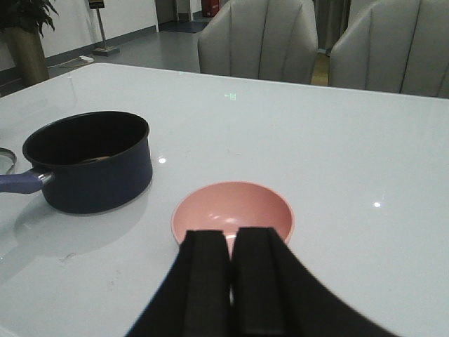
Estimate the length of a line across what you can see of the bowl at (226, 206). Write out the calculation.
Real size ≈ 13.2 cm
Edges: (171, 225), (289, 206)
Apparent size = √((289 − 171)² + (225 − 206)²) = 120 px
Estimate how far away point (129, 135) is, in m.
0.58
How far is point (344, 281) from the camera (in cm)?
37.0
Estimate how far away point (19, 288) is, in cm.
37.8
